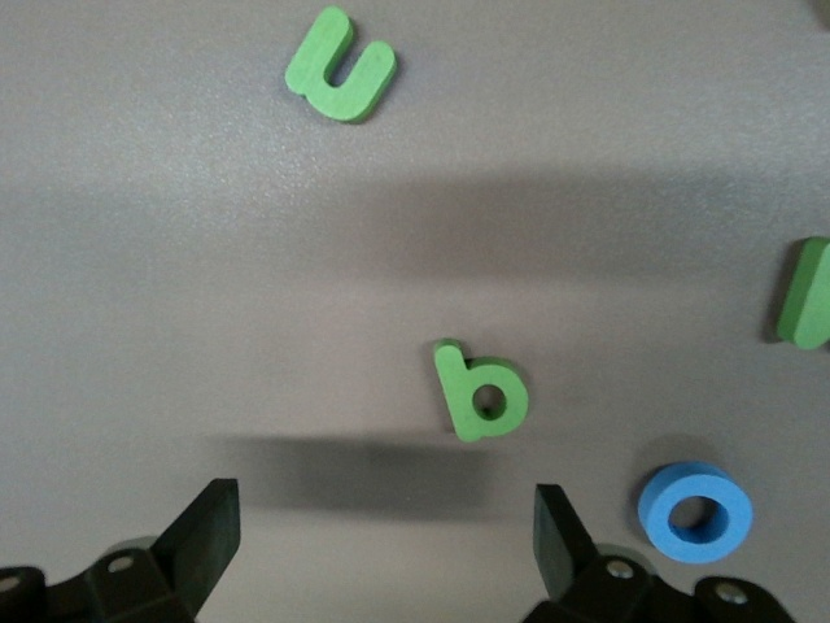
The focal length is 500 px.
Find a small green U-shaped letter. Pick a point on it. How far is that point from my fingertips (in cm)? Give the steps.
Where the fingertips would meet: at (387, 507), depth ≈ 16.4 cm
Small green U-shaped letter: at (346, 103), depth ≈ 13.5 cm
Forward = object depth − fingertip depth = 13.5 − 16.4 = -2.9 cm
Right of the fingertips ≈ -0.9 cm
Down from the fingertips ≈ -12.0 cm
Distance = √(forward² + right² + down²) = √((-2.9)² + (-0.9)² + (-12.0)²) = 12.4 cm
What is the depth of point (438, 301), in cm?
15.4
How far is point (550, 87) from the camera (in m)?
0.14
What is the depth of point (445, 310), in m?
0.15
